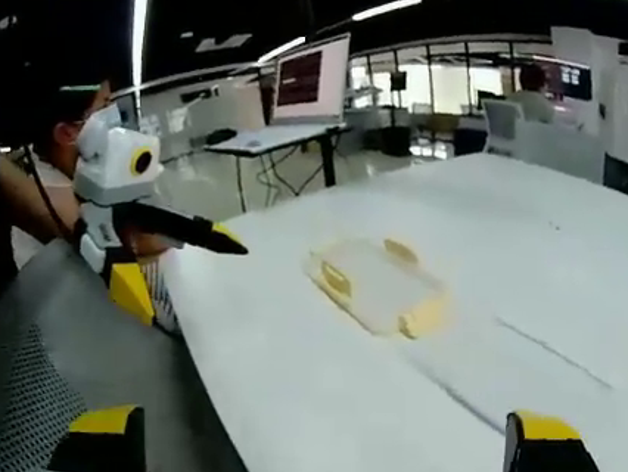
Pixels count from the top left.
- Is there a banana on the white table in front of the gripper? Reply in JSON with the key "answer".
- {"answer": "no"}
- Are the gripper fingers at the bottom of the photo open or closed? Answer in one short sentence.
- The gripper is open.
- Depth-wise, which is further back, the spot at pixel (313,78) or pixel (462,46)?
- It's pixel (462,46).
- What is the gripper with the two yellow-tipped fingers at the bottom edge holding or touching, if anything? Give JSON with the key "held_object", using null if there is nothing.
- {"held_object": null}
- farther from camera: pixel (534,275) or pixel (190,390)?
- Pixel (534,275) lies farther out.
